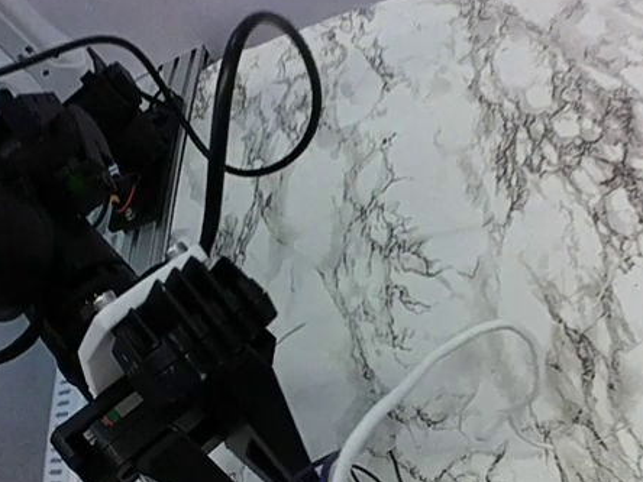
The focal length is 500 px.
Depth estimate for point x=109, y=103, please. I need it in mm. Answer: 445 millimeters
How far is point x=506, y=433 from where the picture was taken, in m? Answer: 0.258 meters
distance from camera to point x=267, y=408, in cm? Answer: 17.7 centimeters
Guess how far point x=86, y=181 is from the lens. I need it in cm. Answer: 23.4 centimeters
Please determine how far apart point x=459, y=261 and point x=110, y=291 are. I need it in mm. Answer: 227 millimeters
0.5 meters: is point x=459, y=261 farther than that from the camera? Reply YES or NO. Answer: NO
